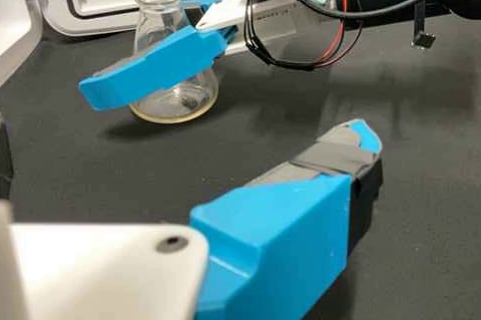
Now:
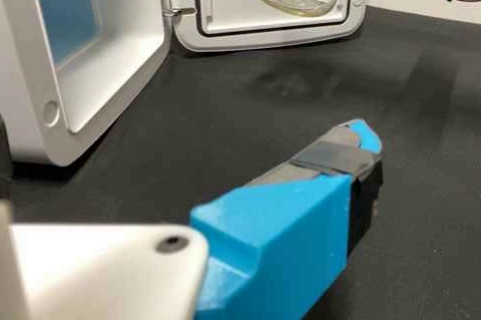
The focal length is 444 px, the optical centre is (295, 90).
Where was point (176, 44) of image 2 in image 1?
[48, 29]
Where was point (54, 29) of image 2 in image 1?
out of view
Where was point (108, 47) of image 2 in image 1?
out of view
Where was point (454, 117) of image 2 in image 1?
[337, 75]
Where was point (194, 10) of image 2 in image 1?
out of view
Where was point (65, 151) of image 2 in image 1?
out of view
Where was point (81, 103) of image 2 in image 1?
out of view
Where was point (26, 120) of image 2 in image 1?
out of view
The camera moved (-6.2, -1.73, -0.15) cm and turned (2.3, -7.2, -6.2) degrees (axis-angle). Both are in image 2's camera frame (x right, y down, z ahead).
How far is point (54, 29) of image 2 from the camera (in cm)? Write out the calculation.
In image 1: out of view, so can't triangulate
Depth ≈ 46.5 cm
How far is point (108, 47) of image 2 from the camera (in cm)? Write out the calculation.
In image 1: out of view, so can't triangulate
Depth ≈ 52.3 cm
